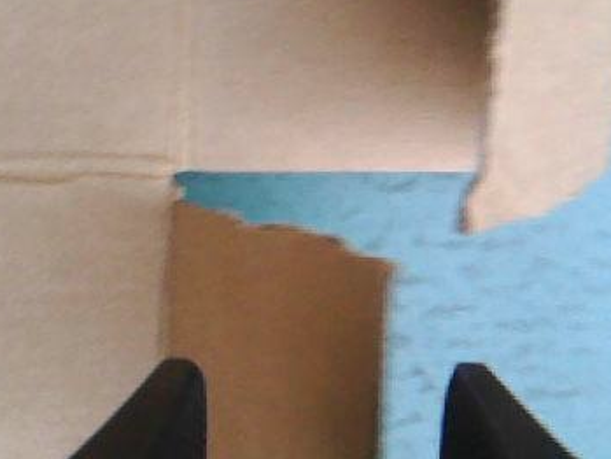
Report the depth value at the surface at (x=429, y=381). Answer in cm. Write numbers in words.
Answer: twenty-one centimetres
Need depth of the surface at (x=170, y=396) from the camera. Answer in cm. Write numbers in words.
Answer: eleven centimetres
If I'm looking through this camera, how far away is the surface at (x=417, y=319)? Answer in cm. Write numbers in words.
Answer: twenty centimetres
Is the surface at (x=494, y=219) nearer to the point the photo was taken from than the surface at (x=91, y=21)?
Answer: no
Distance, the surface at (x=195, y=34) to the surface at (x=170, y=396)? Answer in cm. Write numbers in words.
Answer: nine centimetres
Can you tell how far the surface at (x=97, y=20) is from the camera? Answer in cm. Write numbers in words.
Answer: seventeen centimetres
